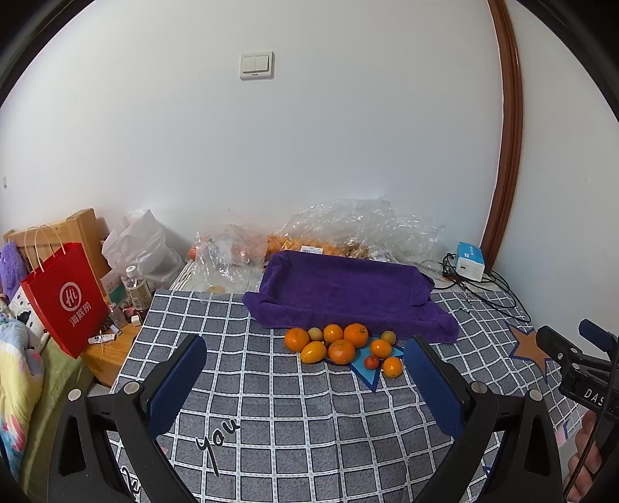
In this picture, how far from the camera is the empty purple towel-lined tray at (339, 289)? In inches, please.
20.0
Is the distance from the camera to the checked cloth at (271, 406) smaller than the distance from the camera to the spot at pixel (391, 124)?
yes
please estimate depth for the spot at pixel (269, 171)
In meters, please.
0.607
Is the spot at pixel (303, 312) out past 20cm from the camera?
yes
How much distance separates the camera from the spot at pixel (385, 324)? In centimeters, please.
38.6
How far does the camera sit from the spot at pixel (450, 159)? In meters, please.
0.568
